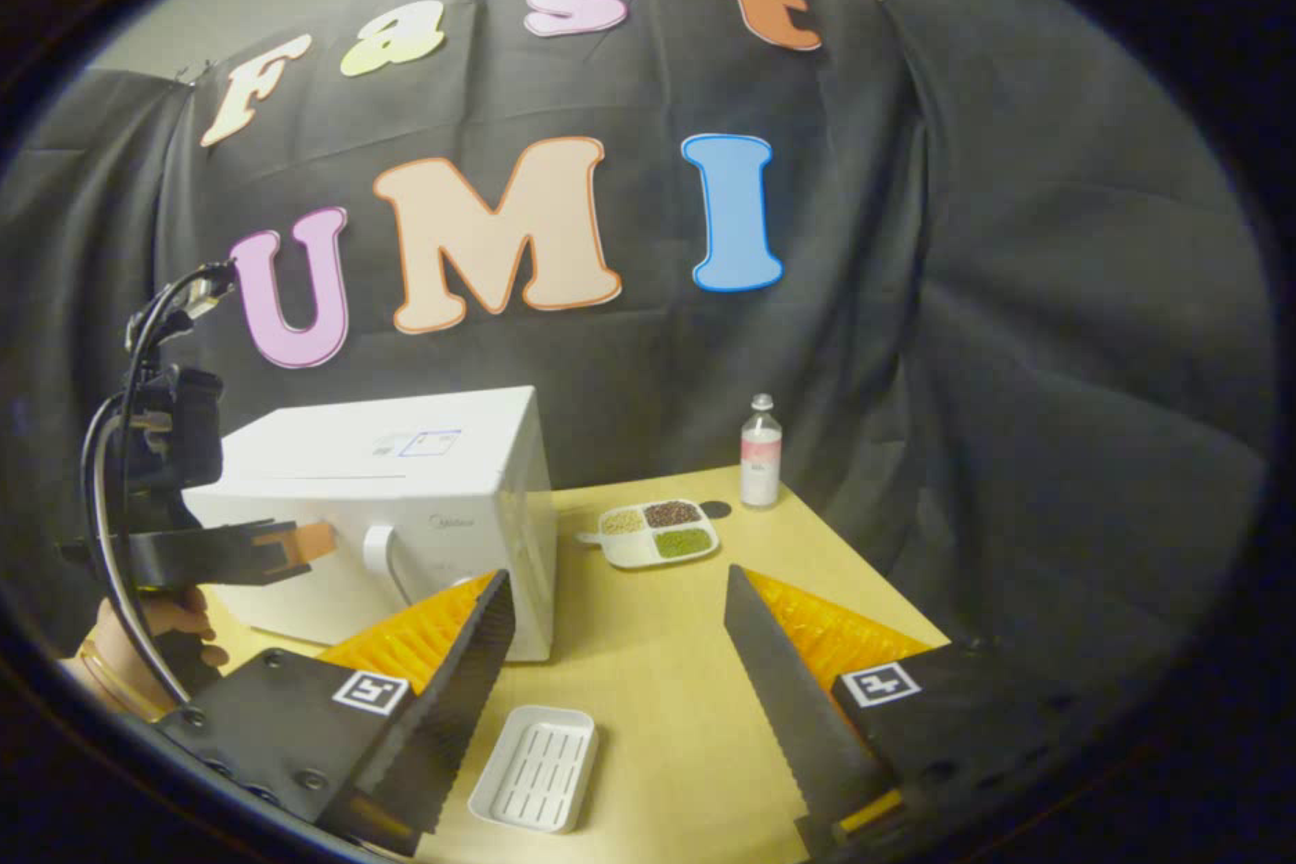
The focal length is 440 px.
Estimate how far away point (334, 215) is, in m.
0.566
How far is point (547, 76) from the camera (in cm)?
53.6
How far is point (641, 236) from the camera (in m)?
0.635
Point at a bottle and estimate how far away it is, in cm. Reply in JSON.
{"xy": [760, 438], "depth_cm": 59.9}
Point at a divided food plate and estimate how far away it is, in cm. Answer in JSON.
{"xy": [650, 535], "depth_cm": 57.9}
